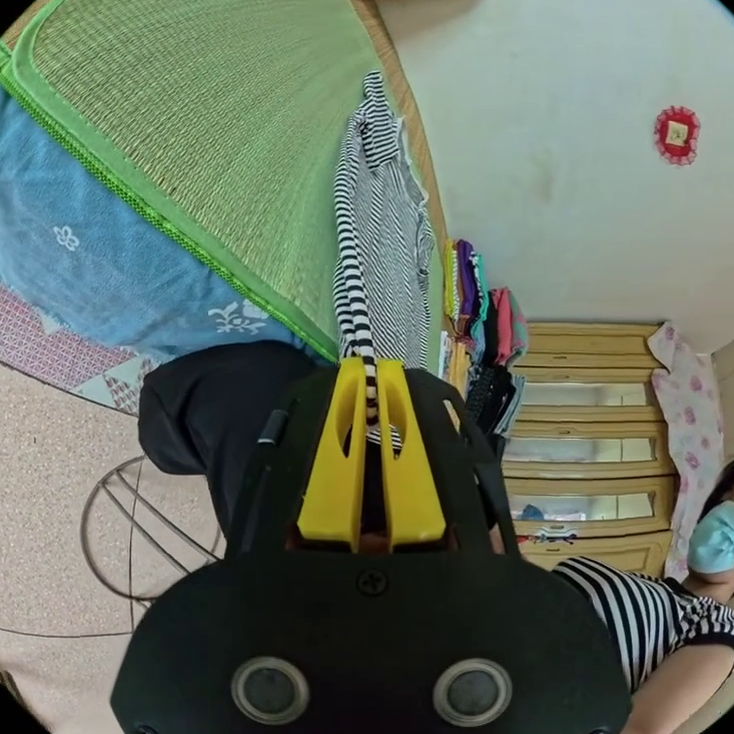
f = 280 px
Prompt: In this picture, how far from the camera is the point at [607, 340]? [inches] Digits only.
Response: 56.1

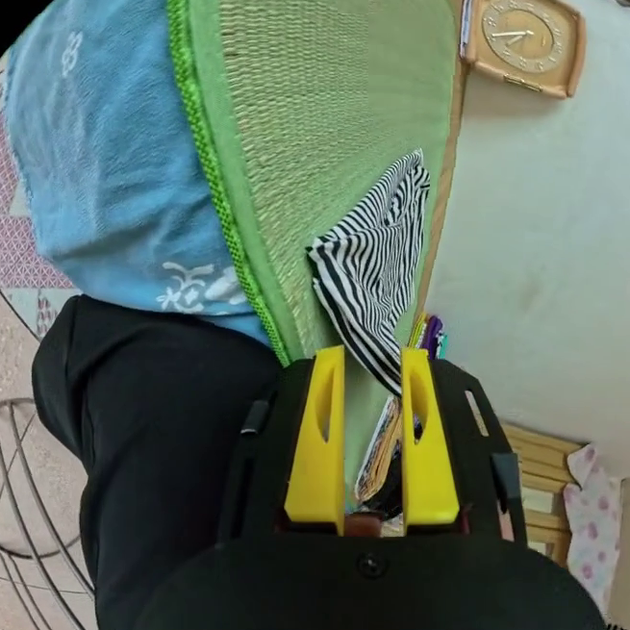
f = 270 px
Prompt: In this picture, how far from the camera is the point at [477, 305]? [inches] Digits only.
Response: 42.5

